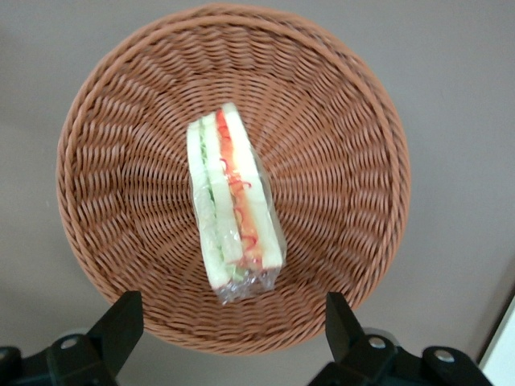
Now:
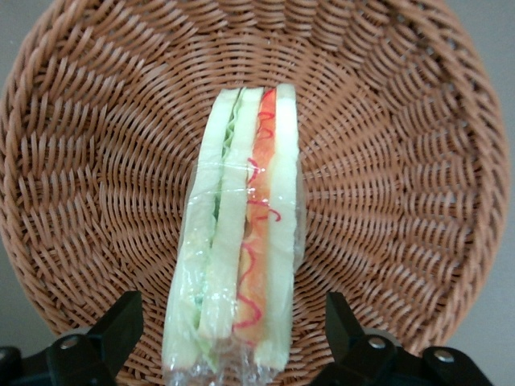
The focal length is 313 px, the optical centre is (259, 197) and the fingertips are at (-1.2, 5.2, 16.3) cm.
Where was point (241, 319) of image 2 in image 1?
[246, 246]
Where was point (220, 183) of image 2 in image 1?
[208, 180]
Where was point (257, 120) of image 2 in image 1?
[218, 133]
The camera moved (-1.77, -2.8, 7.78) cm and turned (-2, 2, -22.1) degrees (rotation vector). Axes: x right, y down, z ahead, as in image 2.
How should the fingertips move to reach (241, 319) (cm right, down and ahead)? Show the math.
In image 1: (246, 246)
Lens distortion: small
Corrected for the turn = (246, 246) rotated by (2, -2, 22.1) degrees = (220, 225)
Parallax in y = 225 - 319 = -94 px
Pixels from centre = 225 - 197 = 28 px
Depth = (focal length * move down - pixels from centre * move ahead) / parallax = (313 * (-2.8) - 28 * 7.78) / (-94) = (-876.4 - 217.84) / (-94) = -1094.24 / (-94) = 11.6 cm
Right of the camera = (x - centre x) * depth / focal length = (241 - 259) * 11.6 / 313 = -0.7 cm
Down from the camera = (y - centre y) * depth / focal length = (319 - 197) * 11.6 / 313 = 4.5 cm
From the fingertips = (right, down, depth) - fingertips = (-0.7, 4.5, 11.6) - (-1.2, 5.2, 16.3) = (0.5, -0.7, -4.7) cm
Would the fingertips close on that exact spot? maybe
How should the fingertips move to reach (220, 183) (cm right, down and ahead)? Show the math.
In image 1: (208, 180)
Lens distortion: small
Corrected for the turn = (208, 180) rotated by (2, -2, 22.1) degrees = (209, 149)
Parallax in y = 149 - 183 = -34 px
Pixels from centre = 149 - 197 = -48 px
Depth = (focal length * move down - pixels from centre * move ahead) / parallax = (313 * (-2.8) - (-48) * 7.78) / (-34) = (-876.4 - (-373.44)) / (-34) = -502.96 / (-34) = 14.8 cm
Right of the camera = (x - centre x) * depth / focal length = (220 - 259) * 14.8 / 313 = -1.8 cm
Down from the camera = (y - centre y) * depth / focal length = (183 - 197) * 14.8 / 313 = -0.7 cm
From the fingertips = (right, down, depth) - fingertips = (-1.8, -0.7, 14.8) - (-1.2, 5.2, 16.3) = (-0.6, -5.9, -1.5) cm
Would the fingertips close on that exact spot? no
